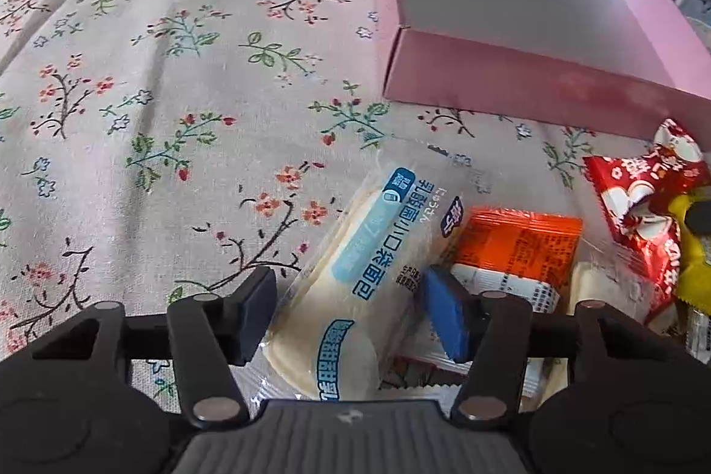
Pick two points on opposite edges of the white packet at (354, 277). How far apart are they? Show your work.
True size: about 3.8 cm
Edges: (313, 255), (414, 309)
Size in the image = sqrt((414 - 313)^2 + (309 - 255)^2) = 115 px
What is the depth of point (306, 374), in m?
0.124
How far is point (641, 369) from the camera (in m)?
0.061
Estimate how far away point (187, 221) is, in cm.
17.3
